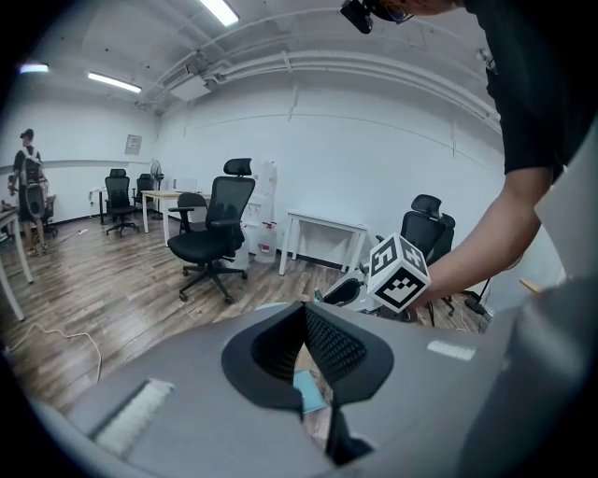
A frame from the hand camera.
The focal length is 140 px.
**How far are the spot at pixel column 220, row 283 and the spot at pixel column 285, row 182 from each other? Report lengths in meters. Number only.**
1.55

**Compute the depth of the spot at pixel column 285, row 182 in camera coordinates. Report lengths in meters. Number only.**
1.96

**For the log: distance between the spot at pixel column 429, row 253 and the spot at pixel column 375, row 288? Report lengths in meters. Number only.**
1.63

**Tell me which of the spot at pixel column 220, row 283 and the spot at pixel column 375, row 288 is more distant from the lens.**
spot at pixel column 220, row 283

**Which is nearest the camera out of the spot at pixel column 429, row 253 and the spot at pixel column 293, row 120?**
spot at pixel column 429, row 253

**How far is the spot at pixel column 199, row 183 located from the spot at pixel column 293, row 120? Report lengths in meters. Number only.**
2.11

